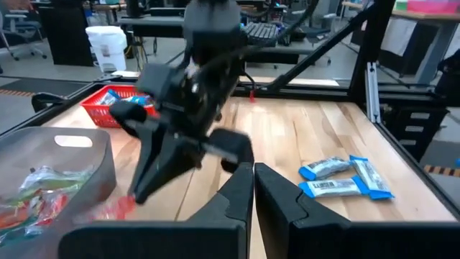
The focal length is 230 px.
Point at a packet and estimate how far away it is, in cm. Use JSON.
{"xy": [317, 171], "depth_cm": 35.7}
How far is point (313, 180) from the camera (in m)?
0.35
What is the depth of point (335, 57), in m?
4.11
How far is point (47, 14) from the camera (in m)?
3.38
